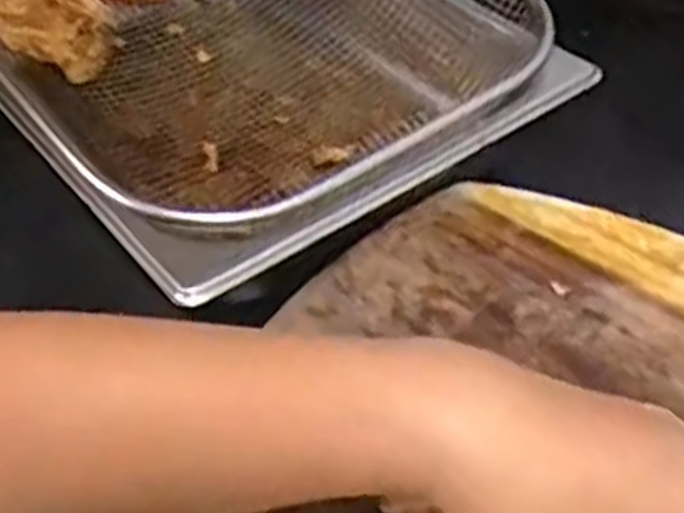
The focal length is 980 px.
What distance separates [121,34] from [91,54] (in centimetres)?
4.5

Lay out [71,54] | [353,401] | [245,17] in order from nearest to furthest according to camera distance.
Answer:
[353,401] → [71,54] → [245,17]

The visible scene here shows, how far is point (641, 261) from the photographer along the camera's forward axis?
0.47 meters

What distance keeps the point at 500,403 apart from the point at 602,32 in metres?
0.44

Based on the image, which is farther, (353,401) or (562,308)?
(562,308)

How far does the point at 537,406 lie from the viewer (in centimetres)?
28.9

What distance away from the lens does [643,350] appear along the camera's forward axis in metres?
0.44

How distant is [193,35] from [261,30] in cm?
4.5

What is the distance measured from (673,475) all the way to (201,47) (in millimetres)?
403

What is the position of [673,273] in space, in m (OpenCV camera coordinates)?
(0.152, 0.007, 0.466)

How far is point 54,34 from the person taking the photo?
0.54 m

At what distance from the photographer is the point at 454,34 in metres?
0.57

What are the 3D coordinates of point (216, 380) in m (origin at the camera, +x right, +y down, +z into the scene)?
(-0.038, 0.037, 0.294)

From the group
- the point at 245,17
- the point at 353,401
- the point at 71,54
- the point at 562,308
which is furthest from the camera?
the point at 245,17

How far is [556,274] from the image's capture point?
1.530 ft

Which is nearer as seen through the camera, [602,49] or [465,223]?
[465,223]

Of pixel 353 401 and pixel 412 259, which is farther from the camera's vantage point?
pixel 412 259

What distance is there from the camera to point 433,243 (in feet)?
1.59

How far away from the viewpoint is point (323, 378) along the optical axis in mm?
293

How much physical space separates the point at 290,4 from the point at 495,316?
27.4 centimetres

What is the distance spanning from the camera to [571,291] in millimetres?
460

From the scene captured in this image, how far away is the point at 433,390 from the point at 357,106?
33.5cm

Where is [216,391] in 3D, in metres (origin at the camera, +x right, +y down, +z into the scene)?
(-0.038, 0.040, 0.293)
